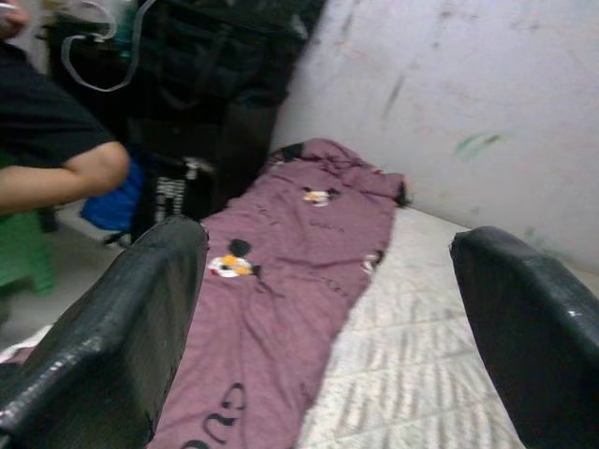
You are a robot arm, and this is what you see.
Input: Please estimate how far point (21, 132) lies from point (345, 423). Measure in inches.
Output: 35.2
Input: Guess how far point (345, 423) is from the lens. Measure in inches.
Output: 21.7
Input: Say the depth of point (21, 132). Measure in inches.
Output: 33.5
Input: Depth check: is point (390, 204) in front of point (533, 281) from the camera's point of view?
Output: nope
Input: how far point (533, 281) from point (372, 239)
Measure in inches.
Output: 37.7
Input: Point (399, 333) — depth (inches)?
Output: 29.7
